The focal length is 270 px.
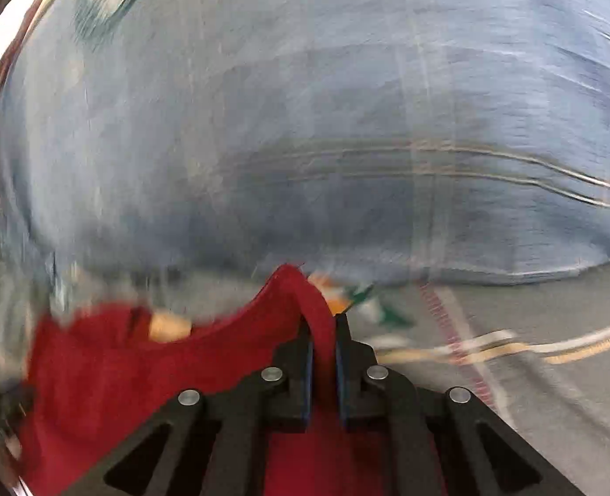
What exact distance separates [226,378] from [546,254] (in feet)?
0.769

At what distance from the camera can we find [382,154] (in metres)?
0.145

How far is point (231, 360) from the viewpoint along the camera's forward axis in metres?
0.154

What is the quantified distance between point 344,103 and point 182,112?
0.110 meters

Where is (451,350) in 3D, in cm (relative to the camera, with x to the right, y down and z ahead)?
(9.0, 6.4, 14.2)

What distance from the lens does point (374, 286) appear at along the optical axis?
196 millimetres

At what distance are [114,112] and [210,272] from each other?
17.2 cm

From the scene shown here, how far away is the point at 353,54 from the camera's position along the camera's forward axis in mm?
123

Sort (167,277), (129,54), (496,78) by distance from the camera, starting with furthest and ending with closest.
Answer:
(167,277) → (129,54) → (496,78)

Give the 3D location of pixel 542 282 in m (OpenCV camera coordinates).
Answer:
(0.189, 0.027, 0.153)

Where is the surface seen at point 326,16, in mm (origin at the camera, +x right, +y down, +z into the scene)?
(10, -134, 115)

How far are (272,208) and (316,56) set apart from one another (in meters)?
0.102

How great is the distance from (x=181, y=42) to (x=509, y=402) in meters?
0.311

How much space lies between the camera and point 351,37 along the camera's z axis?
11.9 centimetres

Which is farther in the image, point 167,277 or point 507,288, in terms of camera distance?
point 167,277

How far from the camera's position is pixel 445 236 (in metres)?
0.161

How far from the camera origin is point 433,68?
115mm

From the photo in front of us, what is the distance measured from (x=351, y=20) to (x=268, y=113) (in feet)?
0.253

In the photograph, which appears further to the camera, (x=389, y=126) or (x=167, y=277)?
(x=167, y=277)

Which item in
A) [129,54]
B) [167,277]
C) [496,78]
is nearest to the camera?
[496,78]

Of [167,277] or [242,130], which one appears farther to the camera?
[167,277]

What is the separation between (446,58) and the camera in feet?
0.359

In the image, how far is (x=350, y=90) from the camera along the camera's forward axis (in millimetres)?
133
